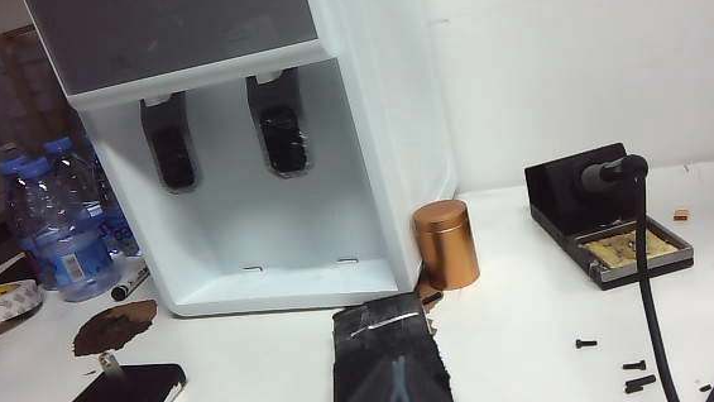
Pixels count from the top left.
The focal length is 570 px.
If you swept your eyes up from the bottom edge of the picture, which of the small copper-coloured cylinder at 444,233 or the tape roll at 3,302 would you come to first?
the tape roll

To move the tape roll closer to the middle of the picture, which way would it have to go, left or right?
right

To guide a person at the camera from the small copper-coloured cylinder at 444,233 to the tape roll, do I say go left or right?
left

